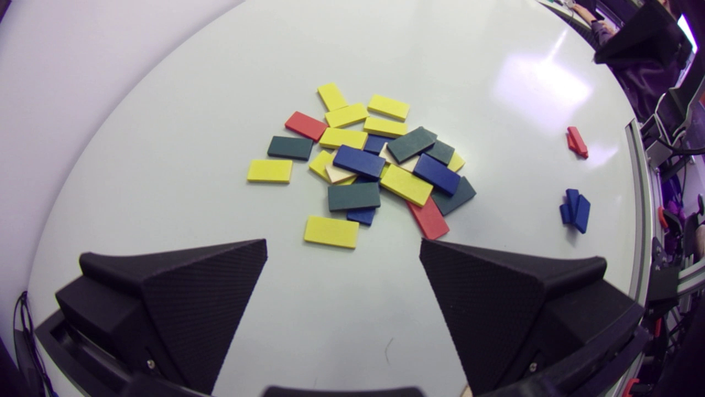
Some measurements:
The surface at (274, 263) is 0 millimeters above the table.
